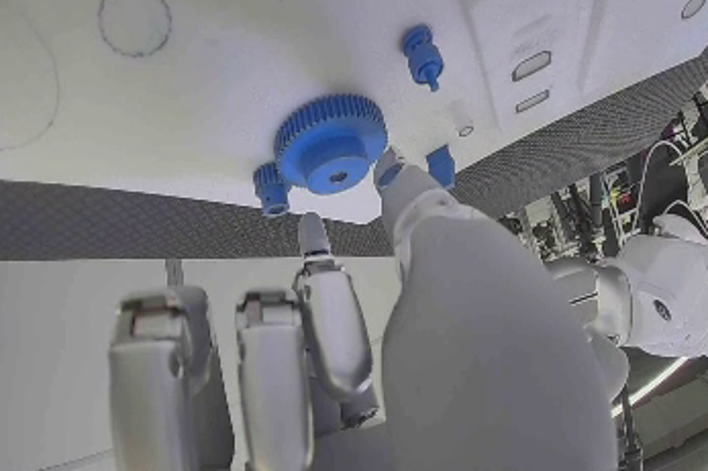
[request] will need to grip the blue gear at pixel x=333, y=141, how wide is it
Use millimeters.
[reply] To grasp the blue gear at pixel x=333, y=141, the gripper must open about 58 millimetres.
[request] Let me know the depth of the blue gear at pixel x=333, y=141. Use millimeters.
[reply] The blue gear at pixel x=333, y=141 appears at a camera distance of 129 millimetres.
